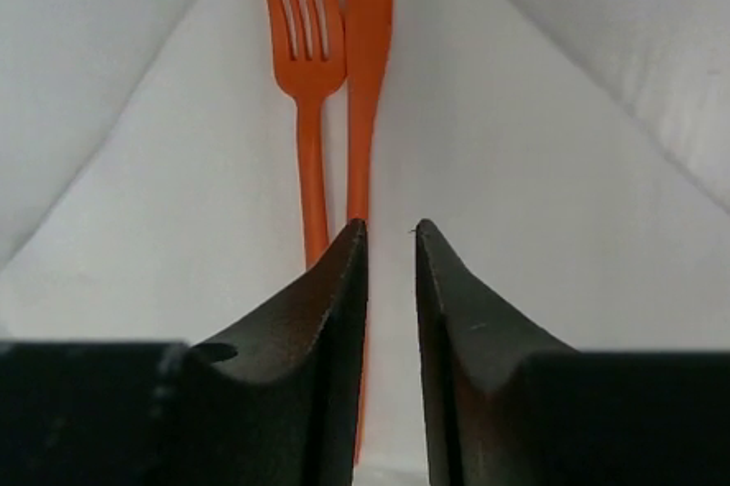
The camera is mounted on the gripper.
[INFO] fingertips → the white napkin at (523, 186): 67 mm.
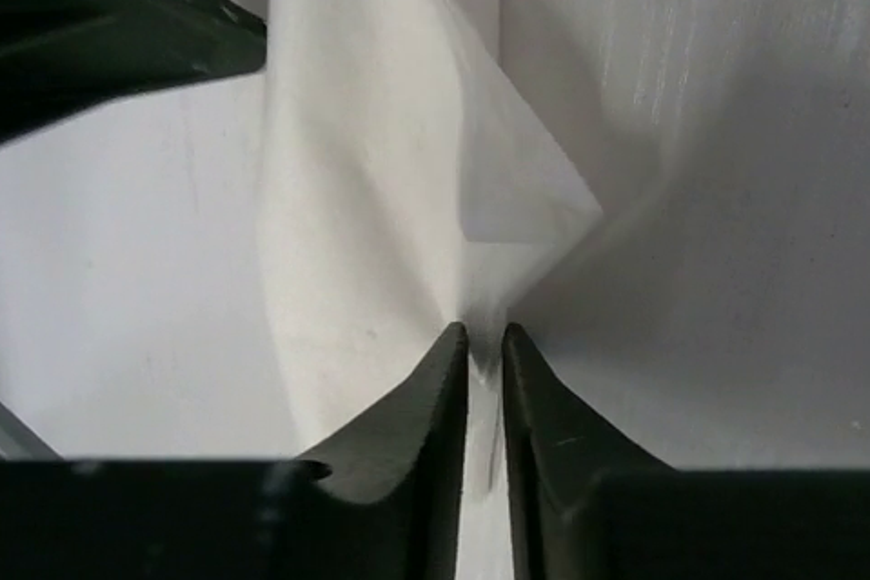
[INFO] fingertips → the napkin at (367, 159): 46 mm.
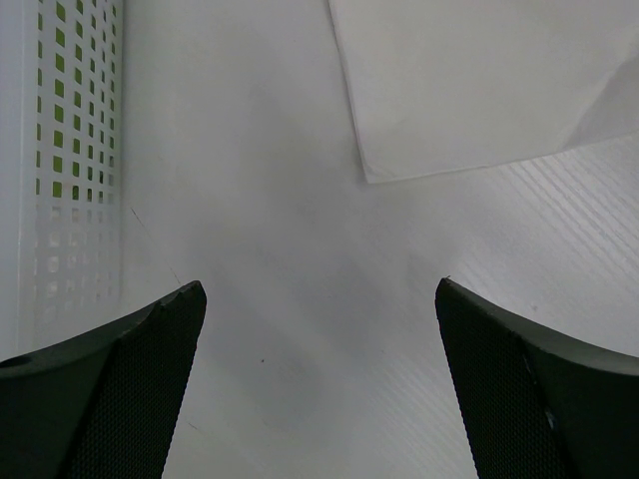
[INFO] fingertips → the napkin at (479, 81): 143 mm.
